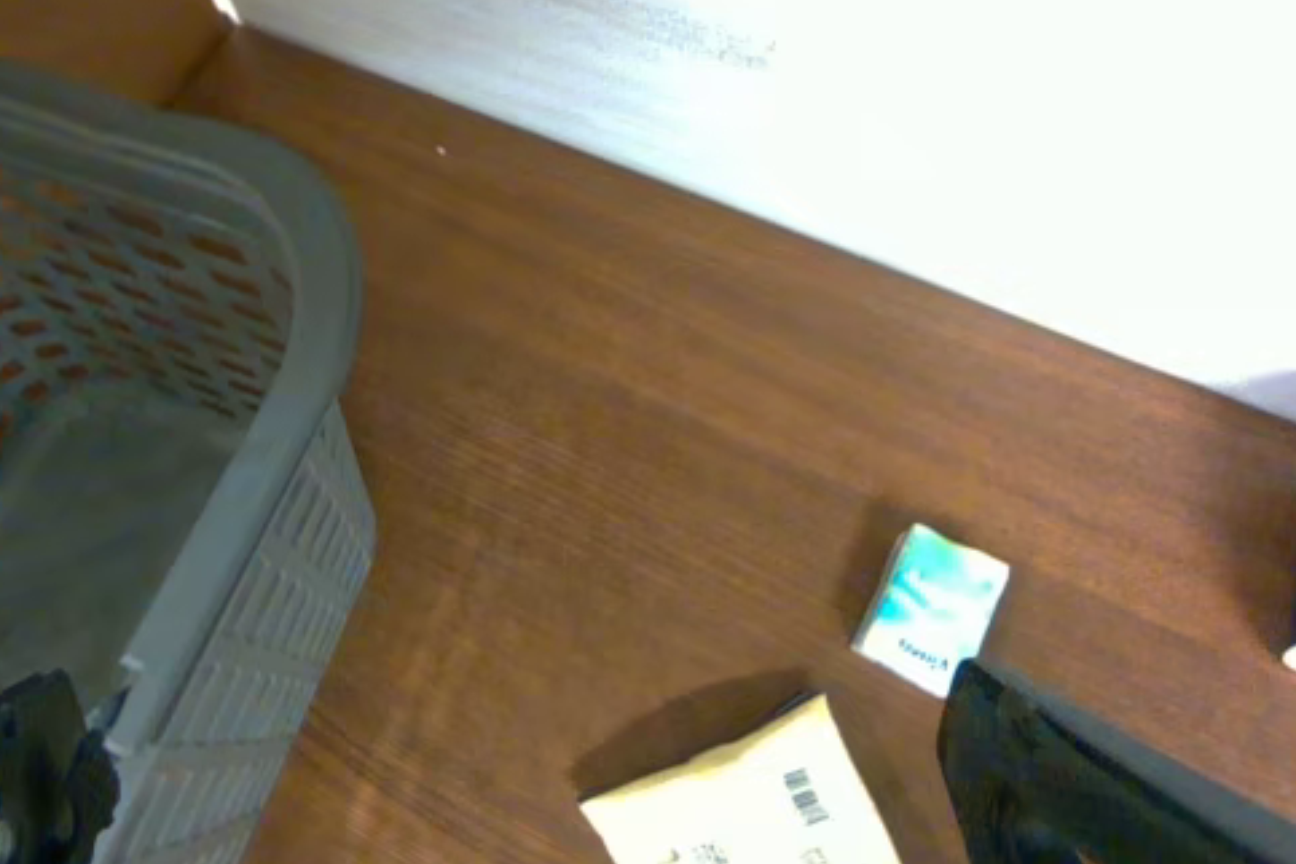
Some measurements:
Since the small teal packet at x=932, y=610 won't move, the grey basket at x=14, y=285 must go to the right in the image to meet it.
In this photo, the way the pale yellow pouch at x=752, y=819 must go, left or right, to reach the grey basket at x=14, y=285 is left.
The vertical direction in the picture that takes the grey basket at x=14, y=285 to the small teal packet at x=932, y=610 is down.
Toward the pale yellow pouch at x=752, y=819, the grey basket at x=14, y=285 must move in the image in this vertical direction: down.
